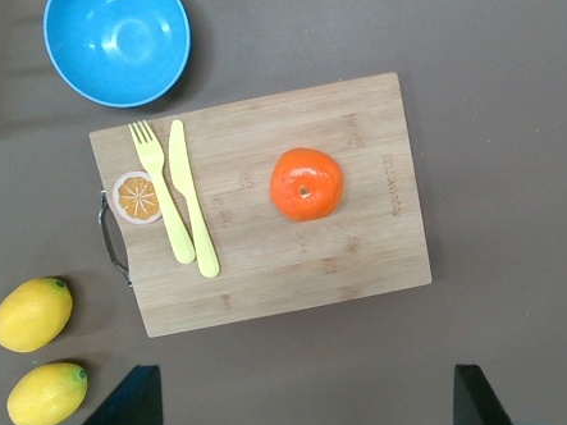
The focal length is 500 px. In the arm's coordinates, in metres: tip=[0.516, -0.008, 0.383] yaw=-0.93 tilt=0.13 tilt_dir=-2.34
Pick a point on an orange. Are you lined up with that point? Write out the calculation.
Orange: at (307, 184)
Where the gripper would land: (322, 181)
Error right in the picture ~ -0.015 m
Error up in the picture ~ -0.003 m
Picture right, in the arm's axes = (cos(yaw), sin(yaw)) = (cos(-0.93), sin(-0.93)) = (0.598, -0.802)
Picture up, in the arm's axes = (-sin(yaw), cos(yaw)) = (0.802, 0.598)
Move = error right * picture right + error up * picture up = -0.015 * (0.598, -0.802) + (-0.003) * (0.802, 0.598) = (-0.011, 0.010) m
Goal = tip + move = (0.516, -0.008) + (-0.011, 0.010) = (0.505, 0.002) m
Length of the move = sqrt((-0.011)**2 + 0.010**2) = 0.015 m
Lined up (within 0.02 m)? 0.015 < 0.02, so yes
